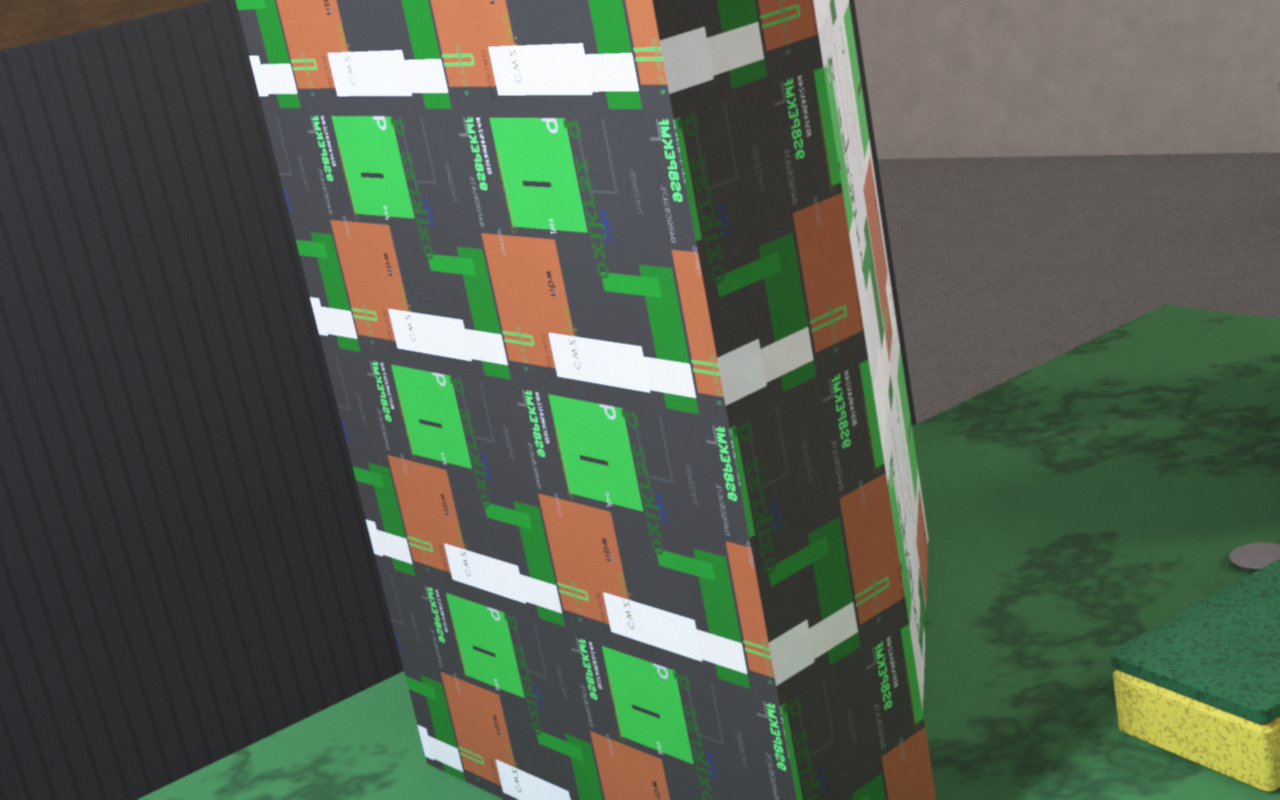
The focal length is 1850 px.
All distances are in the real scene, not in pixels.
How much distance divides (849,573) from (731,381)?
7.0 cm

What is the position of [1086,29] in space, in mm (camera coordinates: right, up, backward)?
(1062, 882, -4396)

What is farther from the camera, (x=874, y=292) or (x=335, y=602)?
(x=335, y=602)

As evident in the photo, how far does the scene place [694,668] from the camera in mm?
493

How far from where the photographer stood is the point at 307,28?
0.526m

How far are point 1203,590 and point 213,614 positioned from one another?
18.48 inches

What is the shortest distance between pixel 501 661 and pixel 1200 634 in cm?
21.3

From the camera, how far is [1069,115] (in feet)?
14.783

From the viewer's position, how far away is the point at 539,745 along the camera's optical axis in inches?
22.43

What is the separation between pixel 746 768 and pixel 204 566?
17.93 inches

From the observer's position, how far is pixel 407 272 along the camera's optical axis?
0.531 m

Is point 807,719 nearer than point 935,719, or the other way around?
point 807,719

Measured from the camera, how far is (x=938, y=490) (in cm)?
77.6

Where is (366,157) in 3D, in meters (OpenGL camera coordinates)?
(-0.078, 0.069, -0.526)

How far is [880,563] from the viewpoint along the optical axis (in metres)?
0.490

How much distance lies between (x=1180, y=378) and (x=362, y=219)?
1.485 feet

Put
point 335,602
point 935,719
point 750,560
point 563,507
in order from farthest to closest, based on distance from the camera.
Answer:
1. point 335,602
2. point 935,719
3. point 563,507
4. point 750,560

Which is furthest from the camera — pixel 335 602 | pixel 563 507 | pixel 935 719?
pixel 335 602

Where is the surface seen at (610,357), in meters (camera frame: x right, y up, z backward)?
(-0.008, 0.011, -0.473)

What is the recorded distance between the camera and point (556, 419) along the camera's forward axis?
50.1 cm

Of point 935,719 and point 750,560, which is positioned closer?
point 750,560

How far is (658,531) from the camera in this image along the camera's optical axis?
1.587 feet

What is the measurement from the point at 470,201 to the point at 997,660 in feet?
0.839
